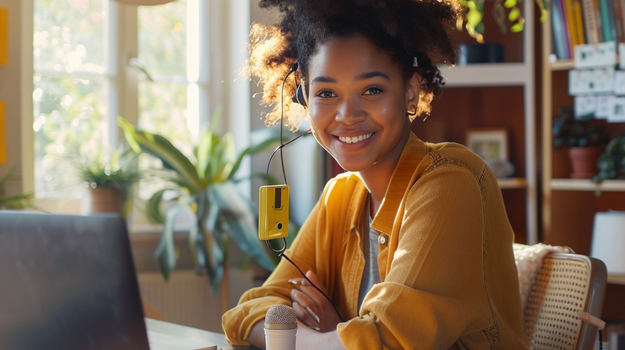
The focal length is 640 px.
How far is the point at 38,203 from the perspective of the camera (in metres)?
2.95

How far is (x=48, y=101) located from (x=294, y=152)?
1.17 m

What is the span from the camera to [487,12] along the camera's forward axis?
2.83 metres

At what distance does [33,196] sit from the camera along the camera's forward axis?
8.46 ft

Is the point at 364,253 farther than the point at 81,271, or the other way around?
the point at 364,253

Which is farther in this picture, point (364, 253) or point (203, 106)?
point (203, 106)

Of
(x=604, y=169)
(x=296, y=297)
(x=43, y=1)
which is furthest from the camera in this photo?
(x=43, y=1)

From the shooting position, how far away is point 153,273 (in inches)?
120

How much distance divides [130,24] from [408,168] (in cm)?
231

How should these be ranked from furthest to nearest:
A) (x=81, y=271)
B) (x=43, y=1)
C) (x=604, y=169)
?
(x=43, y=1)
(x=604, y=169)
(x=81, y=271)

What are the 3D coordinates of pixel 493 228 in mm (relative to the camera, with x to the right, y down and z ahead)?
(321, 94, 1128)

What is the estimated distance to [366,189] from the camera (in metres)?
1.43

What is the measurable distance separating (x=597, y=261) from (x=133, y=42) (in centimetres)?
259

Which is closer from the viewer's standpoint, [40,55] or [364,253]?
[364,253]

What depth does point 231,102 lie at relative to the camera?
338 cm

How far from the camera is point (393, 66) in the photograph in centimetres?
126

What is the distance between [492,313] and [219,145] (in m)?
2.04

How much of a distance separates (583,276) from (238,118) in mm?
2404

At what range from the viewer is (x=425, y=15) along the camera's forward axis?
1.30 metres

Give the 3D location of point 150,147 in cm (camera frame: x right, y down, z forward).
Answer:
(-70, -12, 276)

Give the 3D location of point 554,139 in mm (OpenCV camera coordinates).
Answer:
(1006, -149, 2627)

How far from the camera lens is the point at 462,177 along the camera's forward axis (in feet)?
3.55

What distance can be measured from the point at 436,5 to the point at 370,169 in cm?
37
